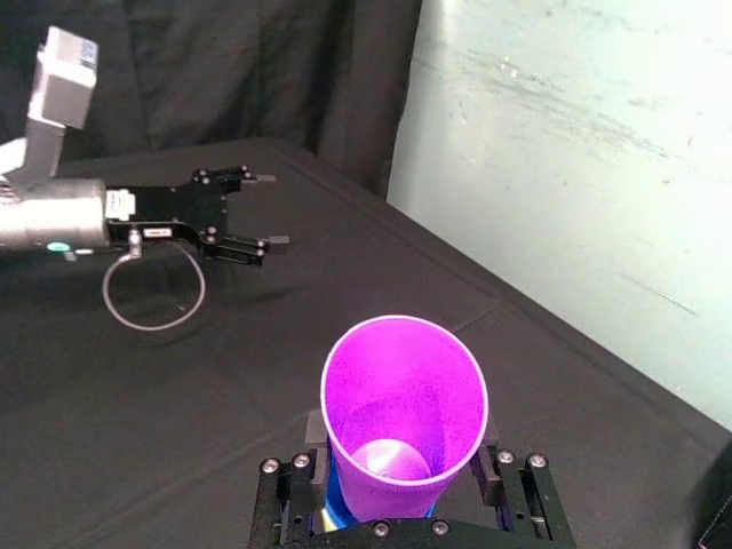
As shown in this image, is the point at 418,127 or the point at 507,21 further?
the point at 418,127

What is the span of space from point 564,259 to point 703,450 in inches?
17.46

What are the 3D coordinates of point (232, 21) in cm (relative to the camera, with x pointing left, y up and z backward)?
(22.2, 42.1, -72.1)

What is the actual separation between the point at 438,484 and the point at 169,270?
1.484ft

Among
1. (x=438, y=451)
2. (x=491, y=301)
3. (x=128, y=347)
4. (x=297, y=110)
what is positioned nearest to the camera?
(x=438, y=451)

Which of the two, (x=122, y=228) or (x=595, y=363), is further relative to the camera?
(x=595, y=363)

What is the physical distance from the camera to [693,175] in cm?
60.4

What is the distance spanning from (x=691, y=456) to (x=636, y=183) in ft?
1.372

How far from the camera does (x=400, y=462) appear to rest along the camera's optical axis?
0.206m

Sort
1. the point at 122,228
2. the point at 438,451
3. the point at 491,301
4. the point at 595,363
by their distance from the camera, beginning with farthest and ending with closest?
the point at 491,301 > the point at 595,363 > the point at 122,228 > the point at 438,451

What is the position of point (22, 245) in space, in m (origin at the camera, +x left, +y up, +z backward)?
(0.267, 0.028, -0.342)

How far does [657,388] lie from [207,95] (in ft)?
2.554

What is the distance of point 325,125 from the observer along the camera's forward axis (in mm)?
894

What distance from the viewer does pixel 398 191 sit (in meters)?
1.109

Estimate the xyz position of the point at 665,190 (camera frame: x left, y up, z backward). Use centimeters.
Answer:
(-42.0, 13.0, -63.6)

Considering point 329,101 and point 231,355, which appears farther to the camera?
point 329,101

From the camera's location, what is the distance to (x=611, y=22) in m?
0.626

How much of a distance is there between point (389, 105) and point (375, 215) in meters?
0.252

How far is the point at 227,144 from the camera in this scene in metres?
0.825

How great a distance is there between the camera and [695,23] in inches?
21.83

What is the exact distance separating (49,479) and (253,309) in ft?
0.736

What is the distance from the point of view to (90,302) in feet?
1.506

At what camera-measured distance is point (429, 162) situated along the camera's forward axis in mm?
995
